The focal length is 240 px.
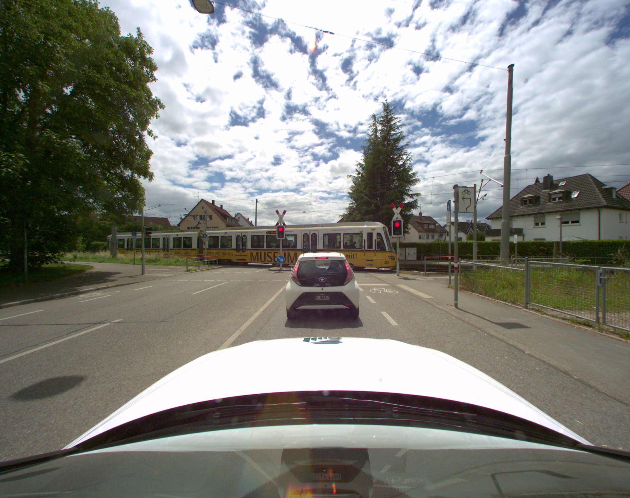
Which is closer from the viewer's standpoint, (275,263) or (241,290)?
(241,290)

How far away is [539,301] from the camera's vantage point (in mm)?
5757

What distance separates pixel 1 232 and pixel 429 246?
29445 millimetres

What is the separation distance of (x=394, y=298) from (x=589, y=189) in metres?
37.9

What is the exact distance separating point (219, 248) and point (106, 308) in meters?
17.6

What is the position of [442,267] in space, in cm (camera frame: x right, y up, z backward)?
(1131, -184, -2171)

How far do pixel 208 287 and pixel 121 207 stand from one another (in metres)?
9.40

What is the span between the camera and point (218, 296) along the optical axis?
7689 millimetres

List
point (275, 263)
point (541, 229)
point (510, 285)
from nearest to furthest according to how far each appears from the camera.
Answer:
point (510, 285) < point (275, 263) < point (541, 229)

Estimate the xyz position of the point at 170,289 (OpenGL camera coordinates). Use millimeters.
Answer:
(-5797, -1632, -9185)

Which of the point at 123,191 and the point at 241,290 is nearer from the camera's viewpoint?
the point at 241,290

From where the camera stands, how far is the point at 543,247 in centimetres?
2159

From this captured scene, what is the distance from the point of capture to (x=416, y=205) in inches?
986

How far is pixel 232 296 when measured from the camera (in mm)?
7753

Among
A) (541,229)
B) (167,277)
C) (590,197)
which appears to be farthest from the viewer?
(541,229)

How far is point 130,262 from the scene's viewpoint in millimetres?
21920

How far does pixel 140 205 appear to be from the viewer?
628 inches

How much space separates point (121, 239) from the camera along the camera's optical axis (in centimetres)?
3056

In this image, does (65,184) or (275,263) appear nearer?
(65,184)

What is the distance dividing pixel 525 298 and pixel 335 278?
5.48 m

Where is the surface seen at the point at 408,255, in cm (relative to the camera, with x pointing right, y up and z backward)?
(988, -88, -2612)

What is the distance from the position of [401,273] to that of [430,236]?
48427 mm

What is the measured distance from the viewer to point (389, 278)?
1241cm
